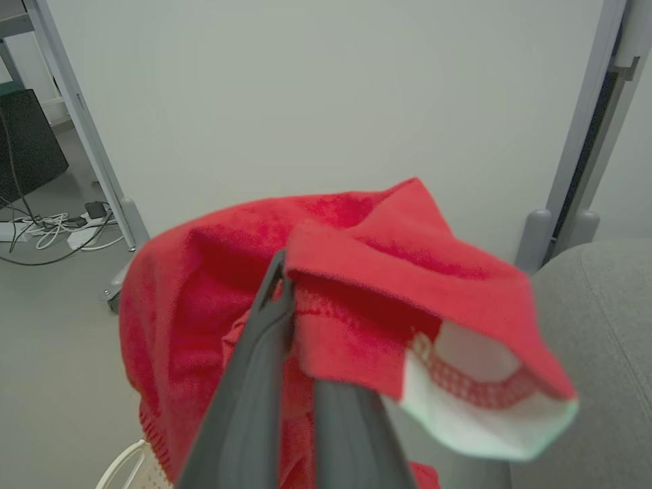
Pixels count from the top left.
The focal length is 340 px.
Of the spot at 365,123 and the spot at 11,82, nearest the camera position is the spot at 365,123.
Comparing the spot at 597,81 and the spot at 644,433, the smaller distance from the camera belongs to the spot at 644,433.
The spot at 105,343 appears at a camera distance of 74.1 centimetres.
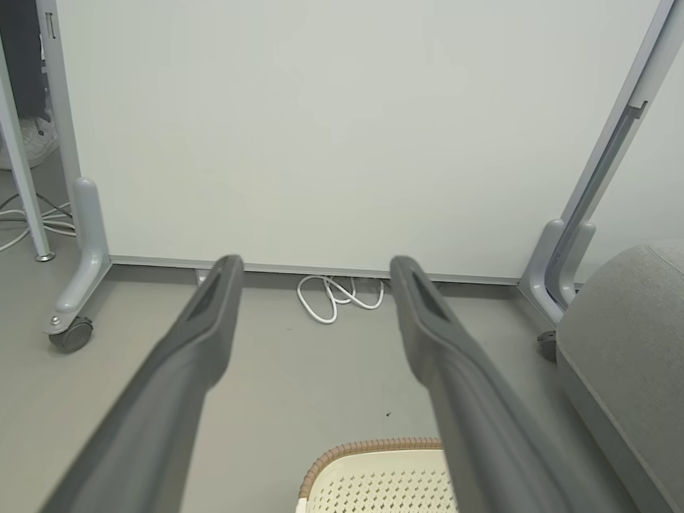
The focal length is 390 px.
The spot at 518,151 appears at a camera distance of 75.1 centimetres.
